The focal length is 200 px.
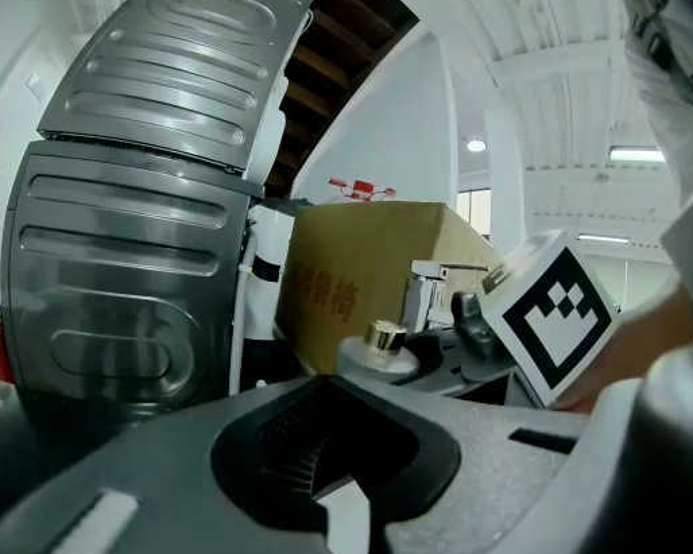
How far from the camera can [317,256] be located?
1.903 ft

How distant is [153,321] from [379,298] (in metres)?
0.44

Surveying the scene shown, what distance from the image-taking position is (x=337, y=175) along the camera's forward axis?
1.54m

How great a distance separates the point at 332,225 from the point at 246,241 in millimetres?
228

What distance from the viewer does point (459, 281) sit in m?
0.41

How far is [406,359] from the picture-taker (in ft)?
0.47

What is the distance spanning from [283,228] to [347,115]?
1295 millimetres

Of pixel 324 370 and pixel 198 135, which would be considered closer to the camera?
pixel 198 135

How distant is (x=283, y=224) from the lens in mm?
1037

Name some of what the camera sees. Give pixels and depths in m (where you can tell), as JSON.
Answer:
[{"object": "bottle", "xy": [384, 345], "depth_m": 0.146}, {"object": "grey ribbed appliance", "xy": [130, 235]}, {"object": "cardboard box", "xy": [359, 289], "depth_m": 0.442}]

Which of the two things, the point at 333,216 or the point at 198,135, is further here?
the point at 333,216

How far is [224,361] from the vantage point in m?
0.39

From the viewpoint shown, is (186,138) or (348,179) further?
(348,179)

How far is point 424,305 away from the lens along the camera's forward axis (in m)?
0.27

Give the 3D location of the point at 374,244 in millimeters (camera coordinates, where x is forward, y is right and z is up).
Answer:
(427, 59, 69)

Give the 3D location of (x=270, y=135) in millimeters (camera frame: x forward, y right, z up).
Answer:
(428, -184, 355)

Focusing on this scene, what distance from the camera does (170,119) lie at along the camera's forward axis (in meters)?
0.25

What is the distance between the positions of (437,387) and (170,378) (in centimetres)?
47.0
